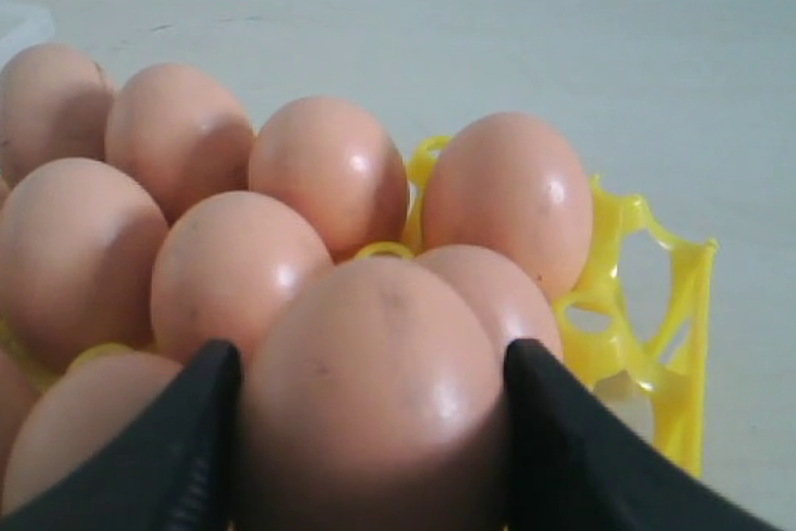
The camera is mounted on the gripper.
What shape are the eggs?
The eggs are oval, with rounded ends.
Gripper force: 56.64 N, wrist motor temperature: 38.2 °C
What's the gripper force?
The gripper force is 56.64 N.
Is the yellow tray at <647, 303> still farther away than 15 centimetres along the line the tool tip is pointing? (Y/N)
N
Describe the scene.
Several brown eggs sit in a yellow plastic tray on a pale surface. In the foreground, two dark gripper fingers are on either side of one egg. Some spaces at the right side of the tray are empty.
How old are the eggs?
I can't tell how old the eggs are from the photo.
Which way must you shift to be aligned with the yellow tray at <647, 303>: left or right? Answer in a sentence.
The answer is right.
